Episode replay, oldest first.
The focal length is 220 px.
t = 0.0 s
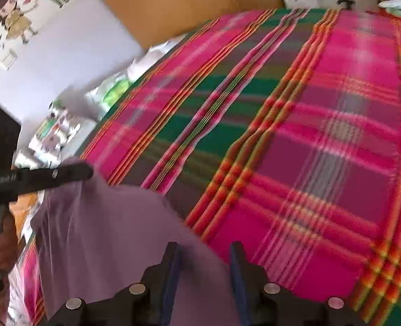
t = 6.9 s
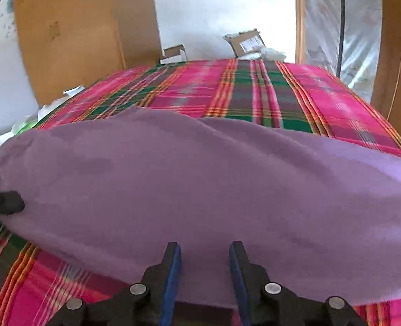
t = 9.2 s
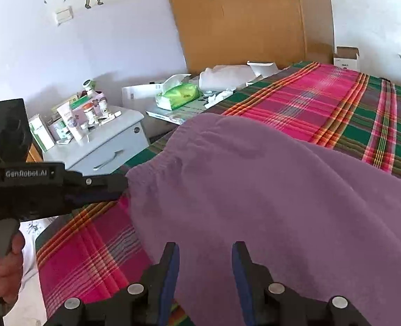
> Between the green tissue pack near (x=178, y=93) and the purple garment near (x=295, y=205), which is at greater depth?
the green tissue pack
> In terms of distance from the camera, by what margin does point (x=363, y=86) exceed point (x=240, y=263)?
10.3 inches
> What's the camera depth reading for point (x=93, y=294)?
5.1 inches
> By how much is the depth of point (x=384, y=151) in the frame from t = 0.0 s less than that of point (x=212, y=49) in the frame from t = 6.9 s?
49.7 inches
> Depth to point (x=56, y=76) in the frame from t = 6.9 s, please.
40.9 inches
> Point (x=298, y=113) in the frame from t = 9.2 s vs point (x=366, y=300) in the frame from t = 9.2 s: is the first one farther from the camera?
yes
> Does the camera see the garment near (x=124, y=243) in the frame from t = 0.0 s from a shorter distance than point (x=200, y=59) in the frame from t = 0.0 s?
yes
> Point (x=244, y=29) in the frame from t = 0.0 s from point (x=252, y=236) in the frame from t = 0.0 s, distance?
14.7 inches
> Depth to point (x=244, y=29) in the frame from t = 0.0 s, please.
13.5 inches
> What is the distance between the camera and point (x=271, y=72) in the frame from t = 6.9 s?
19.1 inches
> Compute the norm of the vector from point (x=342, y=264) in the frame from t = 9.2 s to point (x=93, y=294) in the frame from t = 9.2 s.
7.2 inches
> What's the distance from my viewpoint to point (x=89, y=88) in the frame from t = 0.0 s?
45.2 inches
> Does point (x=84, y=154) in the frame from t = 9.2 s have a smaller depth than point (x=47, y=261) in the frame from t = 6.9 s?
no
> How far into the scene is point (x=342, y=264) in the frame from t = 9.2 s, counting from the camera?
3.9 inches
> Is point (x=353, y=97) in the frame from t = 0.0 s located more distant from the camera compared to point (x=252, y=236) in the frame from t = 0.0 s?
yes
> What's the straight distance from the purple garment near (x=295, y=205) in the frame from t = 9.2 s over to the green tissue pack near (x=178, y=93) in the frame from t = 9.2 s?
25.6 inches
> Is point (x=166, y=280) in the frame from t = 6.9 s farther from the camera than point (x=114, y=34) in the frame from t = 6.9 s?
no
